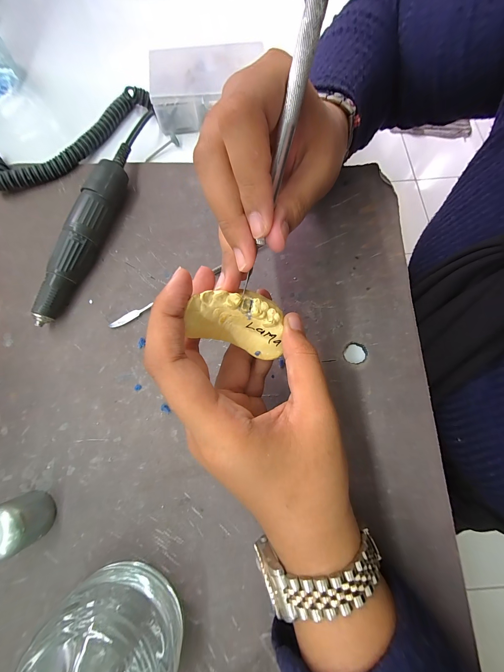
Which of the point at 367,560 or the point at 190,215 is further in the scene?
the point at 190,215

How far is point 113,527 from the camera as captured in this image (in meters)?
0.166

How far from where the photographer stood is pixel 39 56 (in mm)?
477

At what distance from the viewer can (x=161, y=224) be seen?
229mm

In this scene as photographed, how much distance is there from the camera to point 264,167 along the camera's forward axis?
0.098 meters

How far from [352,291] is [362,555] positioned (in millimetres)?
175

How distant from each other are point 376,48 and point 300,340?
243mm

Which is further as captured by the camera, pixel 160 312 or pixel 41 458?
pixel 41 458

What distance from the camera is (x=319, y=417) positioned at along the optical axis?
11.3 centimetres

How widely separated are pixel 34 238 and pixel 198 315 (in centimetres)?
21.8

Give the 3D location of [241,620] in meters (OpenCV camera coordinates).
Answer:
(-0.006, 0.174, 0.153)

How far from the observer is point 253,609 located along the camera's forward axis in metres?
0.155

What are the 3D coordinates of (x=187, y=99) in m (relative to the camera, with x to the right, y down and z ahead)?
(-0.061, -0.223, 0.235)

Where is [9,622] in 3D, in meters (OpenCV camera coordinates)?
(-0.147, 0.174, 0.151)

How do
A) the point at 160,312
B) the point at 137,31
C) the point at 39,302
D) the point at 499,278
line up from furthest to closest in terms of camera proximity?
1. the point at 137,31
2. the point at 39,302
3. the point at 499,278
4. the point at 160,312

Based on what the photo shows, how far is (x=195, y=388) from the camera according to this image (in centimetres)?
9.8

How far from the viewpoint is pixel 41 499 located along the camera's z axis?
16.5cm

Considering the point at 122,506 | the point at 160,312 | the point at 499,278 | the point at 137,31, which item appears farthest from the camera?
the point at 137,31

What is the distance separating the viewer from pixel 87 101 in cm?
57.4

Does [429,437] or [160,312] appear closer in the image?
[160,312]

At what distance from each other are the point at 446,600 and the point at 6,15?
0.909m

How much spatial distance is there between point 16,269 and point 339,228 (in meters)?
0.290

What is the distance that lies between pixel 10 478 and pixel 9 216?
0.225m
